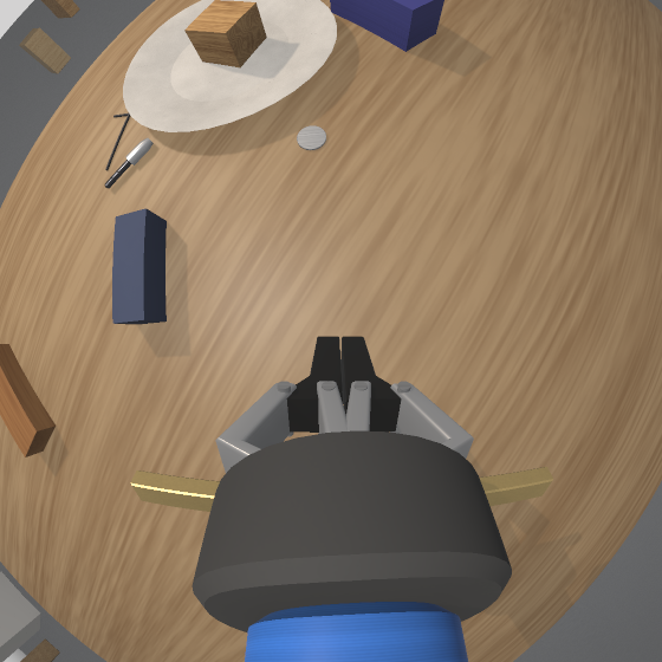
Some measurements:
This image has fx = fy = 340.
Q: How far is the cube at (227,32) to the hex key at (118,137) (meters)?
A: 0.134 meters
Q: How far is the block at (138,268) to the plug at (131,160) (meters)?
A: 0.108 meters
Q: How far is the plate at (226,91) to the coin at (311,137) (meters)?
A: 0.092 meters
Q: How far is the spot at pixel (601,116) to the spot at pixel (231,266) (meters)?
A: 0.366 meters
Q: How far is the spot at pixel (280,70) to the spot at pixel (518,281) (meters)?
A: 0.247 meters
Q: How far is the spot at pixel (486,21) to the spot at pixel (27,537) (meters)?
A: 0.763 meters
